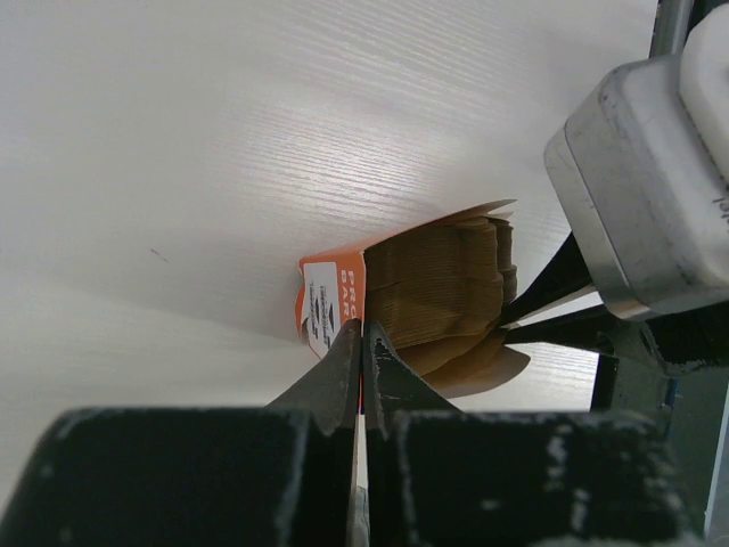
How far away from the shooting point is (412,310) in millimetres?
168

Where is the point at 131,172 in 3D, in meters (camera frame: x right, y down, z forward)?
(-0.126, -0.056, 0.235)

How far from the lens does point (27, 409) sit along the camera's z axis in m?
0.226

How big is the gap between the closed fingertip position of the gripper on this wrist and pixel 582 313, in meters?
0.089

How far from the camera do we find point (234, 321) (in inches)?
10.01

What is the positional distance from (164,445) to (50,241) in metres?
0.244

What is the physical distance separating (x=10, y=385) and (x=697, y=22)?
511 mm

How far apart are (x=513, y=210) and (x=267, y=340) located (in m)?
0.185

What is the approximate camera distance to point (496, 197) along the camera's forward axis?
30.1 centimetres

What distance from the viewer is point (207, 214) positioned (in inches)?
9.74

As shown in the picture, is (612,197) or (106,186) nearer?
(612,197)

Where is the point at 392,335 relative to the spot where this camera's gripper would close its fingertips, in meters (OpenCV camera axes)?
(0.011, 0.004, 0.016)

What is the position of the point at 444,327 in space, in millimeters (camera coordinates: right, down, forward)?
(30, 20, 175)

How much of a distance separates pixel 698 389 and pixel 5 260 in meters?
0.480

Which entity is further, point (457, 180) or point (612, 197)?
point (457, 180)

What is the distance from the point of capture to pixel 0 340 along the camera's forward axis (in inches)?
8.70

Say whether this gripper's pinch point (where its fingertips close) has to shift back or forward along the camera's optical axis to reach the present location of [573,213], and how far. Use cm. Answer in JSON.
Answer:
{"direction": "back", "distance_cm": 5.7}

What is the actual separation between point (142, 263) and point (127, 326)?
35 mm

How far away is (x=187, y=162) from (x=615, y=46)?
31.3 centimetres

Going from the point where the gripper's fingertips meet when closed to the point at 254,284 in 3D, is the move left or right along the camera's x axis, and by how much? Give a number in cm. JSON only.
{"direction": "left", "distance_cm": 6.4}

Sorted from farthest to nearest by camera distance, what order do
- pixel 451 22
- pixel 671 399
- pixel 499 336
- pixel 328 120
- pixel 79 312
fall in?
pixel 671 399, pixel 451 22, pixel 328 120, pixel 79 312, pixel 499 336

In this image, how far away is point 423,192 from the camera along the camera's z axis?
28.5cm

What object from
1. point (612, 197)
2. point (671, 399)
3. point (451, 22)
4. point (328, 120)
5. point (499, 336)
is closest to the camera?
point (612, 197)

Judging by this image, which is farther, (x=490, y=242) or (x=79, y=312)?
(x=79, y=312)

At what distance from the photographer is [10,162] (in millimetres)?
219

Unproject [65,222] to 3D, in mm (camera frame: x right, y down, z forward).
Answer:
(-156, -28, 227)

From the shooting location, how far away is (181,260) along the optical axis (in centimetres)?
24.4
